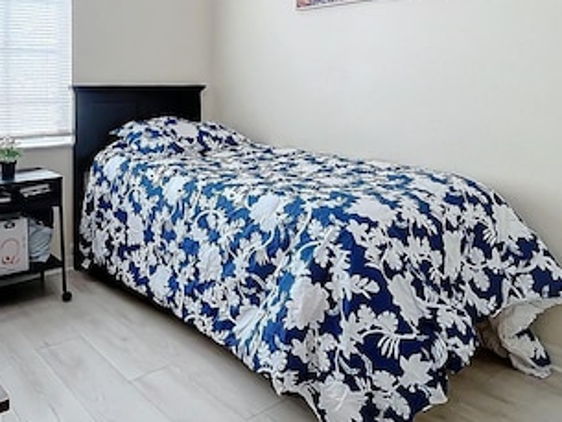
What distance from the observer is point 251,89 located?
370 centimetres

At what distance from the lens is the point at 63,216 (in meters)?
3.16

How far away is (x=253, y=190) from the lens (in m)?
2.31

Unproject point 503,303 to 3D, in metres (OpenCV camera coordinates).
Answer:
(0.83, 0.33, 2.39)

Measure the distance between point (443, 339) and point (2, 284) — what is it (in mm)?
2217

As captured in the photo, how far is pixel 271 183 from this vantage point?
2426 mm

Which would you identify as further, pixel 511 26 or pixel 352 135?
pixel 352 135

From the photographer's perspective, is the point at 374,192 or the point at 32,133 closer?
the point at 374,192

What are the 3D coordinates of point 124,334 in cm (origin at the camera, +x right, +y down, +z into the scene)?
(-75, 57, 260)

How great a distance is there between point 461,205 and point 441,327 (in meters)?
0.53

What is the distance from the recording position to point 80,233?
3266 millimetres

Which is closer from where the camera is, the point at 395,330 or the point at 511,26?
the point at 395,330

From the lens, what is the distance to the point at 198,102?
3862 mm

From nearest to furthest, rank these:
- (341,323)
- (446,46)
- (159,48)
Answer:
(341,323) → (446,46) → (159,48)

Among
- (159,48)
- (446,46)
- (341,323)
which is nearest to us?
(341,323)

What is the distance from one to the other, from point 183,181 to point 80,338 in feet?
2.84

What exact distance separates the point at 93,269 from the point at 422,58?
2232 millimetres

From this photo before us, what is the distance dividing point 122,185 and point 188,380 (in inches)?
44.4

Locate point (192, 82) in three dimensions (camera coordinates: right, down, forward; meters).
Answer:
(-0.65, -0.94, 3.82)

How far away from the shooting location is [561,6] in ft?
7.87

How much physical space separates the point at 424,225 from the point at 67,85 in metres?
2.25

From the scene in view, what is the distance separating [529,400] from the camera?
7.85 feet

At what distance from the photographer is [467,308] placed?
7.42ft
